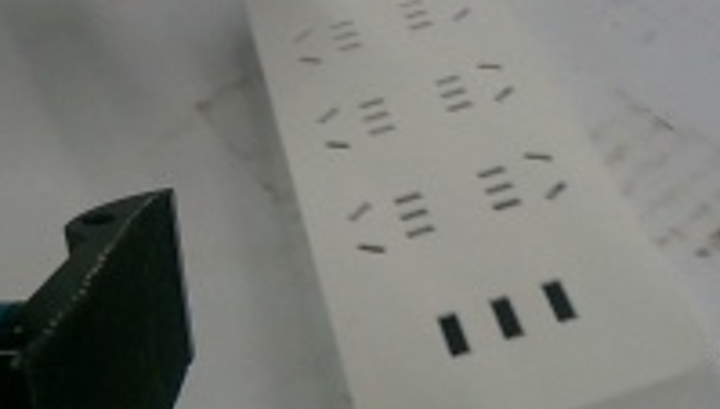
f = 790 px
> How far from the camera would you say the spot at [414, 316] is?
About 0.201 m
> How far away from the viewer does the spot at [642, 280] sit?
About 0.195 m
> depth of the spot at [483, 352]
About 0.190 m
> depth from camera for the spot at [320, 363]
About 0.230 m
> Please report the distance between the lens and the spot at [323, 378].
About 0.227 m
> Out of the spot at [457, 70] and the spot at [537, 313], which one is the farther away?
The spot at [457, 70]
